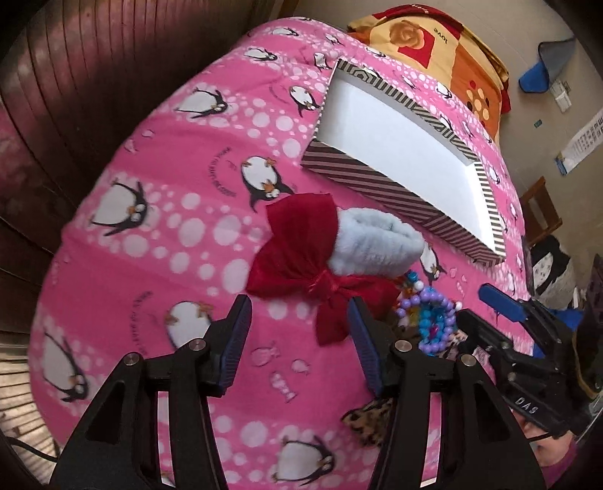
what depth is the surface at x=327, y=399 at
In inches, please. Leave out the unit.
6
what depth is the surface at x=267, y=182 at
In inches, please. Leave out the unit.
7
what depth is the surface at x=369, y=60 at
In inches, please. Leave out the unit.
14
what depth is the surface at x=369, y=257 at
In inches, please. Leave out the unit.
6
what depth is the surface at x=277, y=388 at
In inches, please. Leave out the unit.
5
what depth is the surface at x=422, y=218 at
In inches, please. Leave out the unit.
9
